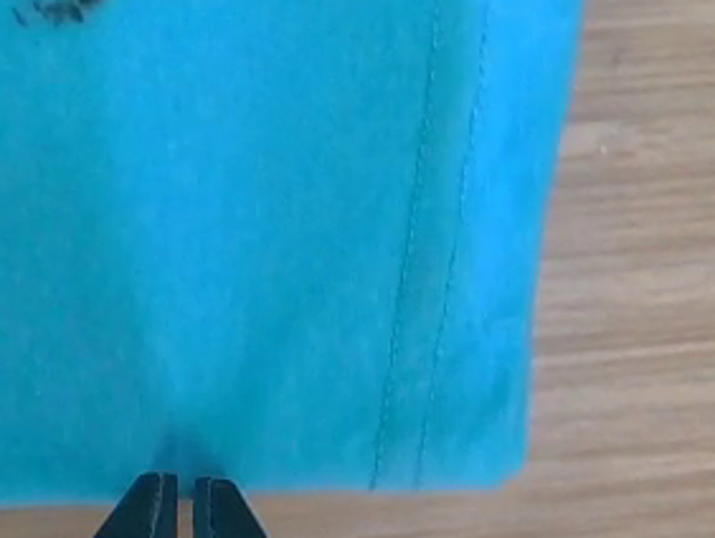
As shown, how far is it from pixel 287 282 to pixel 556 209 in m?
0.04

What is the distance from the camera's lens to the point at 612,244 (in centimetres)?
15.7

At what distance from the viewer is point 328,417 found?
153 millimetres

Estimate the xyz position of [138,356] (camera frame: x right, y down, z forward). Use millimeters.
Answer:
(-33, 13, 146)

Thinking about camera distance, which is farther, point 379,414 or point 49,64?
point 379,414

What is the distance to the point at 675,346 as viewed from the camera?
0.16 m

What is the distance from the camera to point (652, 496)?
0.553 ft

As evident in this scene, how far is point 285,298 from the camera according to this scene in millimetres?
148

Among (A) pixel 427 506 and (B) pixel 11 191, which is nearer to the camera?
(B) pixel 11 191

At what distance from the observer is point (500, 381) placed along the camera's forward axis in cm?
15.8

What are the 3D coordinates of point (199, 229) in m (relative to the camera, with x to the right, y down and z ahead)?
(-0.023, -0.006, 0.143)

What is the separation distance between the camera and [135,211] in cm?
14.1

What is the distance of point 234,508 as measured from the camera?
12.5 centimetres

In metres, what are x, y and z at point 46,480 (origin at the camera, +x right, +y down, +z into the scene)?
(-0.048, 0.033, 0.147)

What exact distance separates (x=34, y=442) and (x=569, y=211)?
0.286 feet

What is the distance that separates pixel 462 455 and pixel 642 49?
64mm

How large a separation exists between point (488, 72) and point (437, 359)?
0.138ft

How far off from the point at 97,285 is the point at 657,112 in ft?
0.28

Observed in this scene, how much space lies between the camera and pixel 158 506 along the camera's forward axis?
0.419 feet

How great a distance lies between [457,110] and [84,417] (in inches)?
2.78

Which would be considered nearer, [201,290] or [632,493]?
[201,290]
